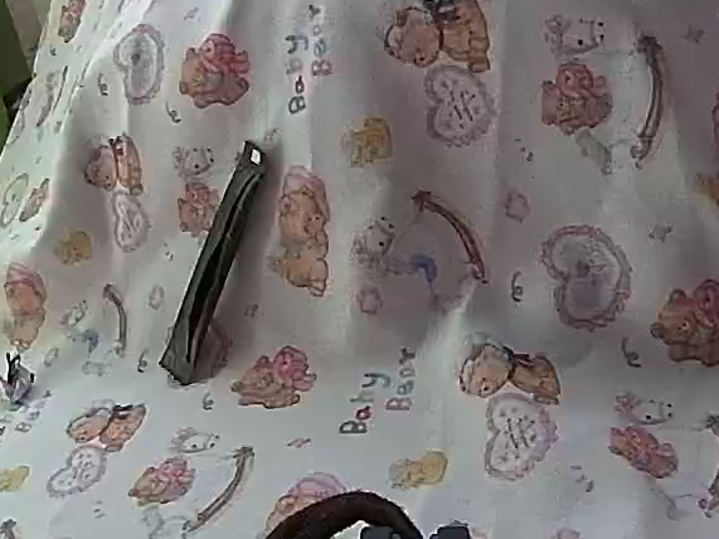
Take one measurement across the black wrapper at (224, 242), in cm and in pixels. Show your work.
Actual size ≈ 10.5 cm
Edges: (175, 382), (259, 145)
Size in the image = √((259 - 175)² + (382 - 145)²) = 251 px
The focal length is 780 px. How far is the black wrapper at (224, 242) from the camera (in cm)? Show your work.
Depth = focal length × actual size / size in the image = 780 × 10.5 / 251 = 32.6 cm
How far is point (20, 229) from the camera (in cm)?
36.4
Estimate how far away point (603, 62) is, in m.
0.235
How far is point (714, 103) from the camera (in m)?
0.230
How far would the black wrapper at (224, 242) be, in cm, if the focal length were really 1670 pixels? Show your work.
Depth = focal length × actual size / size in the image = 1670 × 10.5 / 251 = 69.9 cm
